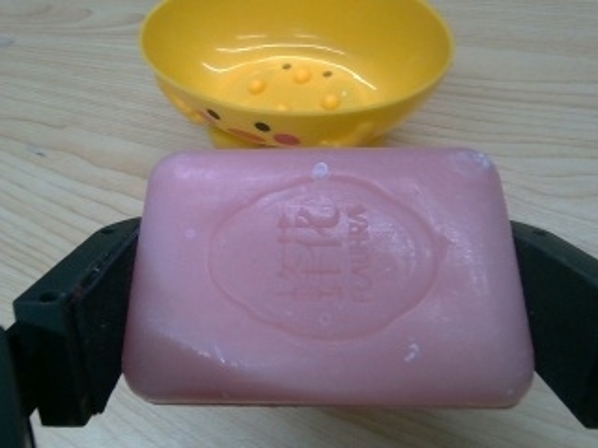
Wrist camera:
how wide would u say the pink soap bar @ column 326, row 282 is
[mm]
48 mm

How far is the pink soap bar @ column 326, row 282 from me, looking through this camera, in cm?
7.4 cm

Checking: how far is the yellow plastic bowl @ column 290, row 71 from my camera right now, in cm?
18.4 cm

